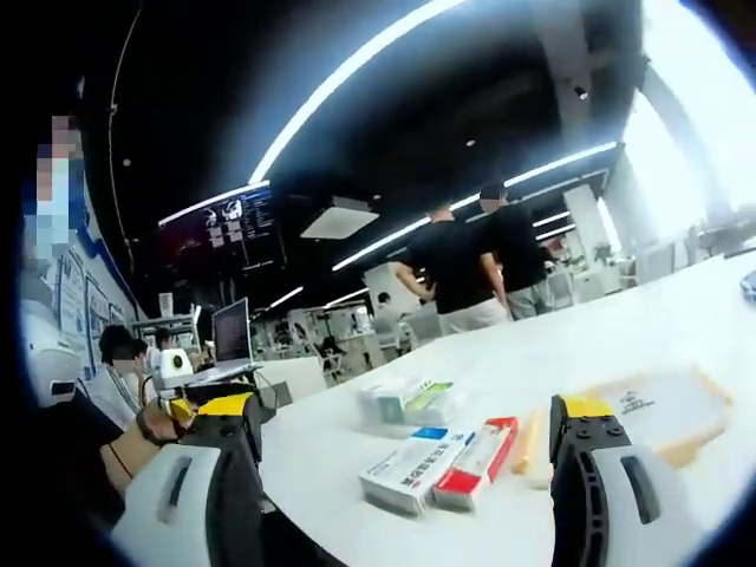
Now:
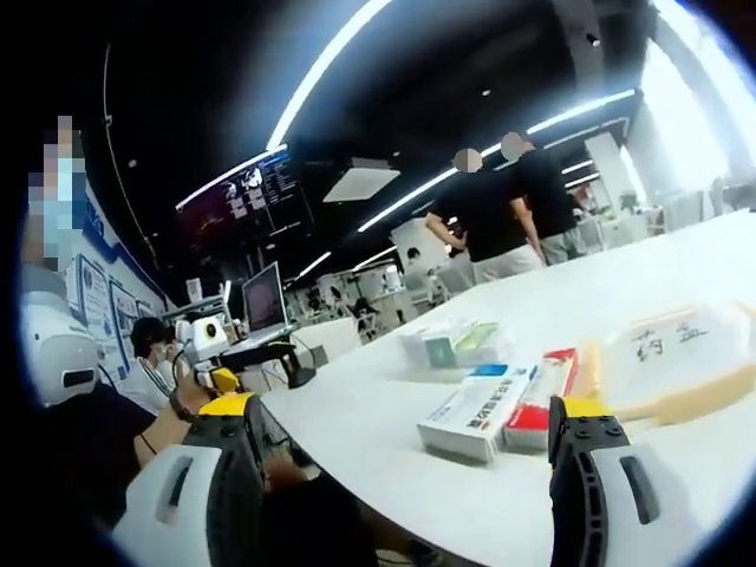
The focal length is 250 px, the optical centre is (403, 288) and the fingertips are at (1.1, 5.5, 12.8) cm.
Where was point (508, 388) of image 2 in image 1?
[443, 451]
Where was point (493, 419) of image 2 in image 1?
[424, 480]
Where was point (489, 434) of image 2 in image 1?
[419, 492]
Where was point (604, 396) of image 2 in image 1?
[532, 466]
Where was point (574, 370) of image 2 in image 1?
[511, 438]
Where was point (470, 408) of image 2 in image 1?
[406, 467]
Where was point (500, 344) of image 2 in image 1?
[447, 406]
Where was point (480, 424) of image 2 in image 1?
[412, 483]
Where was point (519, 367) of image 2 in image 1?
[457, 433]
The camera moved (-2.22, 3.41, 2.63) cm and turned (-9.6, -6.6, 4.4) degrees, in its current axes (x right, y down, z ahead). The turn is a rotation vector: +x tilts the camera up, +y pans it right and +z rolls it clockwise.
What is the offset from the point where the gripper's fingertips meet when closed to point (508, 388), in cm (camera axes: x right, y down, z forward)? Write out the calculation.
In image 1: (443, 451)
Lens distortion: too large to triangulate
Depth ≈ 22.4 cm
Right of the camera ≈ 10.7 cm
Down from the camera ≈ 10.2 cm
From the fingertips = (right, down, depth) − fingertips = (10.7, 10.2, 22.4) − (1.1, 5.5, 12.8) = (9.6, 4.7, 9.6) cm
Would closing now pinch that exact spot? no
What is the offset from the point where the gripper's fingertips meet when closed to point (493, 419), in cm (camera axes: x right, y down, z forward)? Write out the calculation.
In image 1: (424, 480)
Lens distortion: too large to triangulate
Depth ≈ 18.4 cm
Right of the camera ≈ 7.7 cm
Down from the camera ≈ 11.3 cm
From the fingertips = (right, down, depth) − fingertips = (7.7, 11.3, 18.4) − (1.1, 5.5, 12.8) = (6.6, 5.8, 5.6) cm
Would closing now pinch that exact spot? no
